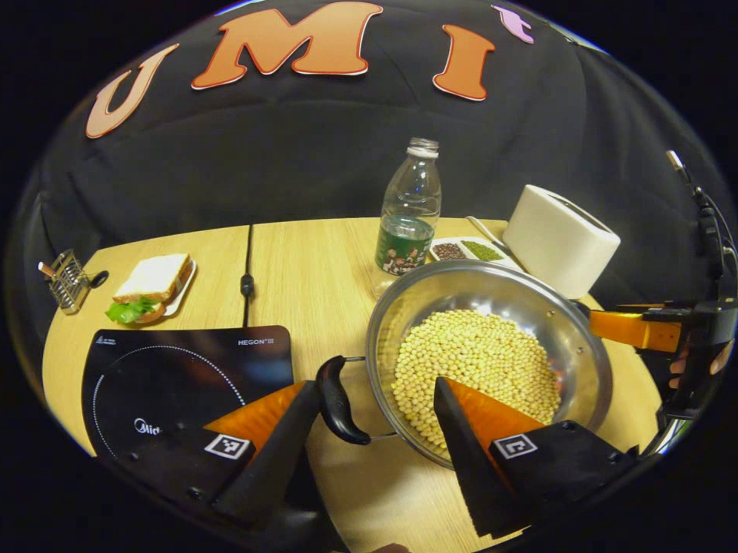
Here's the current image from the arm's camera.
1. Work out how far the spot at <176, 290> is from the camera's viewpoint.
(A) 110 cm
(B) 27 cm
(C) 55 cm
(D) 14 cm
B
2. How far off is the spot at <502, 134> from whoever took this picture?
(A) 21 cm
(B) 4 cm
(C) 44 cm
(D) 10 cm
C
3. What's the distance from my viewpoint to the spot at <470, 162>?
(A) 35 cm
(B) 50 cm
B
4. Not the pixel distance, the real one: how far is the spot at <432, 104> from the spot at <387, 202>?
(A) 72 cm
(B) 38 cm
B
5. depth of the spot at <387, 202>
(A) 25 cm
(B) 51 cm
A
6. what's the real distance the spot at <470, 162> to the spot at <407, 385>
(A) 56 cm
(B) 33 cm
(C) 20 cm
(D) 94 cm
A
